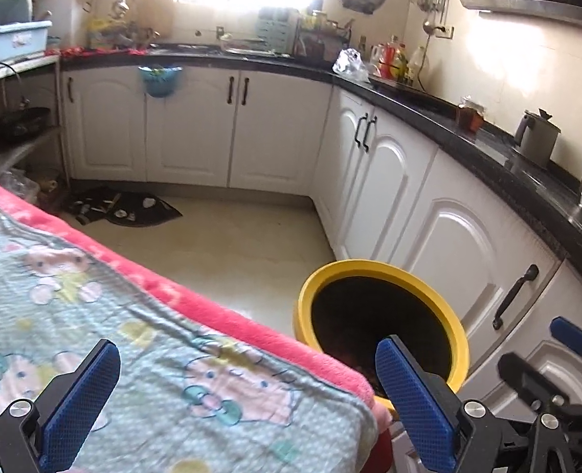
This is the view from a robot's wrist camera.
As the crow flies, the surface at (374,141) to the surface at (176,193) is 101.9 centimetres.
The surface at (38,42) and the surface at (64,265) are 131.0 centimetres apart.
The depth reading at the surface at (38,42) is 83.1 centimetres.
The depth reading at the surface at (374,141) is 96.2 centimetres.
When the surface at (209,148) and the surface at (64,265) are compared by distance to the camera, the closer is the surface at (64,265).
